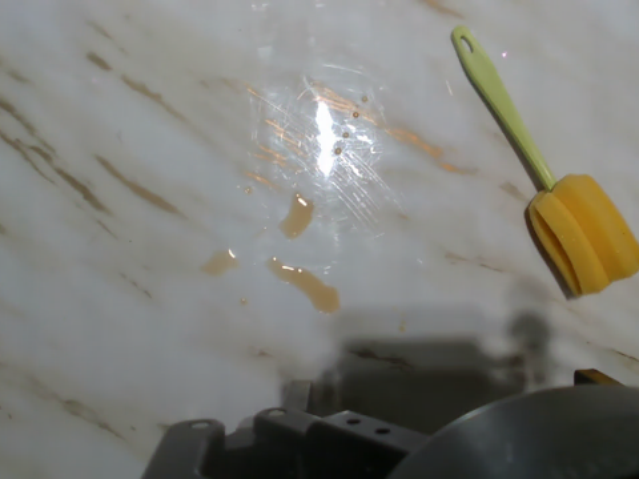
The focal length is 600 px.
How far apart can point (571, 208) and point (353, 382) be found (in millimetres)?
189

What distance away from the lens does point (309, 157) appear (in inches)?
16.81

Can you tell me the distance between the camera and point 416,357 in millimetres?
425

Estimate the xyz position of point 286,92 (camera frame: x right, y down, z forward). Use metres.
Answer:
(-0.023, -0.104, 0.426)

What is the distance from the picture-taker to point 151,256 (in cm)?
43.1

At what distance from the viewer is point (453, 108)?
1.389 feet

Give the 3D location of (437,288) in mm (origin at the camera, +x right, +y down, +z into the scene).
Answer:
(84, 35, 425)

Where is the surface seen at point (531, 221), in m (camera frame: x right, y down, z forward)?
(0.145, -0.012, 0.408)

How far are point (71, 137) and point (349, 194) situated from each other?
20.0cm

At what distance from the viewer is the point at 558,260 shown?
40.2 cm

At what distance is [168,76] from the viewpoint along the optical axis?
16.85 inches

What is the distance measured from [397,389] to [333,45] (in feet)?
0.810

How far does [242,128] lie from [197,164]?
41 mm

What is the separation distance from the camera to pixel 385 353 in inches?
16.77

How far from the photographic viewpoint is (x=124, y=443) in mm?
433

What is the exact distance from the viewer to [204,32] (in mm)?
427

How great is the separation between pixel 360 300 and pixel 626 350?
7.54 inches

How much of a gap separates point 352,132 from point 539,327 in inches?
7.57
